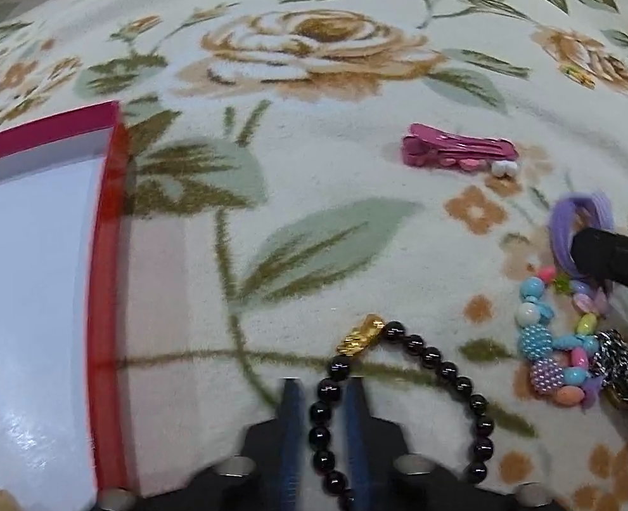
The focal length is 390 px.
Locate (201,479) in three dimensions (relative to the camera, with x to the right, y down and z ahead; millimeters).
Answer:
(-24, 46, 70)

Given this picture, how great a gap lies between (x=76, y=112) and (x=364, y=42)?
0.566ft

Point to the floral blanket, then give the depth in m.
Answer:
(315, 46), 0.216 m

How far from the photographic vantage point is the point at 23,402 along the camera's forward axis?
106 millimetres

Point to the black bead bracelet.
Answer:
[404,402]

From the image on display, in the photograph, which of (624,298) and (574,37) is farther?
(574,37)

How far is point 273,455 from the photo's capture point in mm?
82

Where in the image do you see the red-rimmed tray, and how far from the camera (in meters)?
(113, 263), 0.131 meters

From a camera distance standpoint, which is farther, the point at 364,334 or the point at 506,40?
the point at 506,40

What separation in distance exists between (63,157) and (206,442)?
6.03 inches

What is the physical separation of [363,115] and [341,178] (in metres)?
0.043

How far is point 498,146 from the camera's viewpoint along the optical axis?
0.174m

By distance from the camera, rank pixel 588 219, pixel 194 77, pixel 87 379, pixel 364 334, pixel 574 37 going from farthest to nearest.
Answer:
pixel 574 37 → pixel 194 77 → pixel 588 219 → pixel 364 334 → pixel 87 379

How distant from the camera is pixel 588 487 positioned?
0.093 m

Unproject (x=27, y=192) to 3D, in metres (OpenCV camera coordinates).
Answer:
(-0.142, -0.035, 0.155)

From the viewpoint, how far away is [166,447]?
0.106 metres

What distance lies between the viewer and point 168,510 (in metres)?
0.063

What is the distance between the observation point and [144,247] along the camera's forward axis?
14.8 centimetres

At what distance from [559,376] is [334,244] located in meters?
0.099

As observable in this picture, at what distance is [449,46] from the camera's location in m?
0.234
